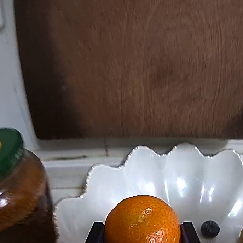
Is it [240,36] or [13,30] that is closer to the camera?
[240,36]

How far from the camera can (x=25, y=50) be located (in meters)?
0.208

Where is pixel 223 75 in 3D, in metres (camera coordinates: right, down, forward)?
(0.105, -0.054, 0.210)

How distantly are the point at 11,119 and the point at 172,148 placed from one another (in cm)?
22.8

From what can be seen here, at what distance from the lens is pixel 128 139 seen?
28.9cm

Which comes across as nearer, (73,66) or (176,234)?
(176,234)

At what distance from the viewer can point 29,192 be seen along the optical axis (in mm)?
168

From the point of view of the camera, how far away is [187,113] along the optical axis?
233mm

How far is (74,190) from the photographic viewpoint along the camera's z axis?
1.013ft

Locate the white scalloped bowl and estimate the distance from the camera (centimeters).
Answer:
(180, 176), 27.0 centimeters

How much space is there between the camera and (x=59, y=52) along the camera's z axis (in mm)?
210

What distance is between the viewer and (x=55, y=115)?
0.796 ft

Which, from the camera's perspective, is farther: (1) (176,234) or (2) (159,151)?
(2) (159,151)

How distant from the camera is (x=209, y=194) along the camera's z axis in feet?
0.850

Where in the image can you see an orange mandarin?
(142, 234)

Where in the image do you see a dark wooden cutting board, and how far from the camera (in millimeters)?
(144,33), 199 millimeters

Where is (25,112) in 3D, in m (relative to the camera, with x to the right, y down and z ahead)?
(-0.129, -0.018, 0.274)

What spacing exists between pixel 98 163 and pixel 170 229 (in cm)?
21.4

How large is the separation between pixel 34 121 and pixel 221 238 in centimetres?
26.5

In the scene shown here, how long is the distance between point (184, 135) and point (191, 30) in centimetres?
12.1
